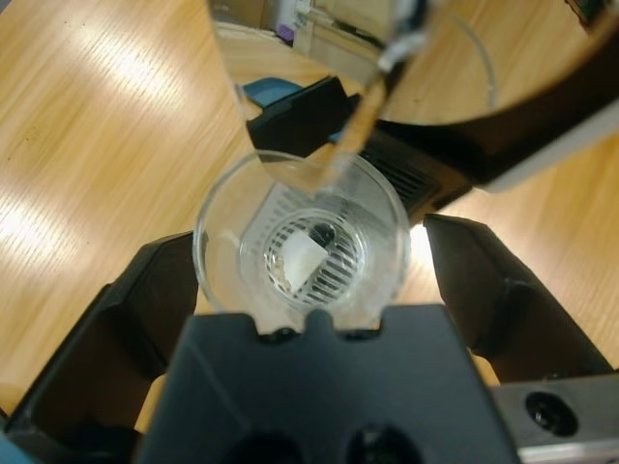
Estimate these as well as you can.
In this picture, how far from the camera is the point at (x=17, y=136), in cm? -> 22.0 cm
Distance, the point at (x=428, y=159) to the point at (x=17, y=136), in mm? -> 310 mm
